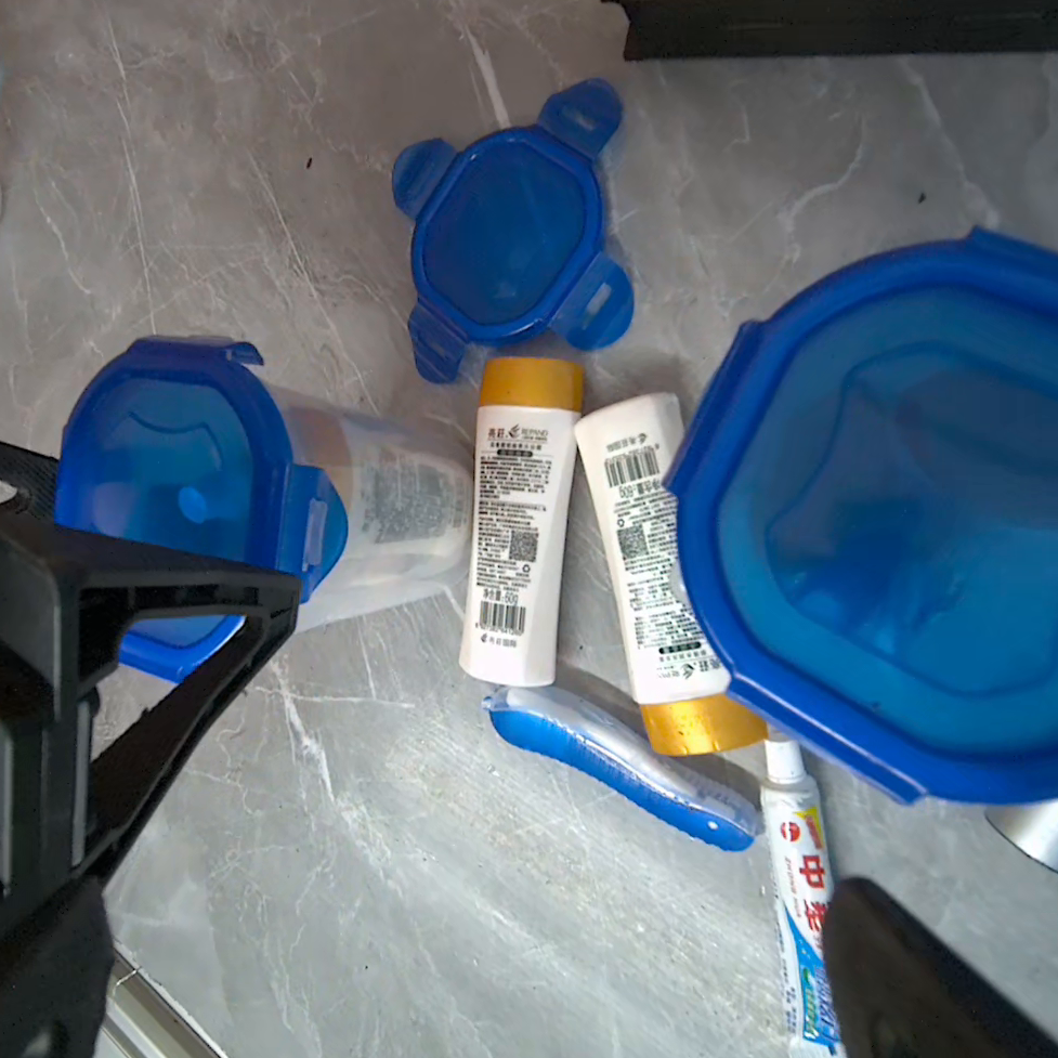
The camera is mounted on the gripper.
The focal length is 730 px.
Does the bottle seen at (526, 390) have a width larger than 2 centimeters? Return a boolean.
true
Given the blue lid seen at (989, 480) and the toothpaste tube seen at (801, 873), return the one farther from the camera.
the toothpaste tube
